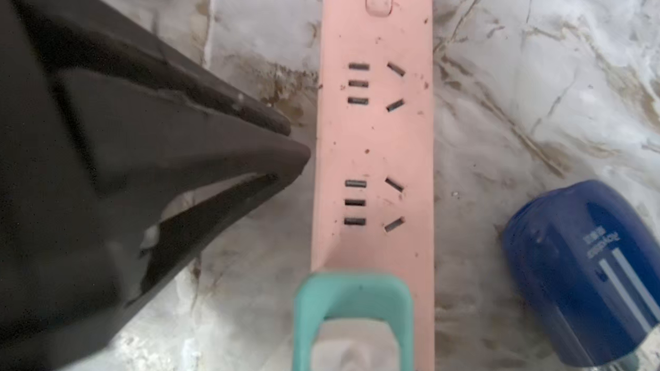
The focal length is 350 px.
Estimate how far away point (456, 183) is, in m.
0.160
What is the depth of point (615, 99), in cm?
17.6
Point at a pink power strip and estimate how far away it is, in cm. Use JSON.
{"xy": [373, 211], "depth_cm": 12.3}
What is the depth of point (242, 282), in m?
0.144
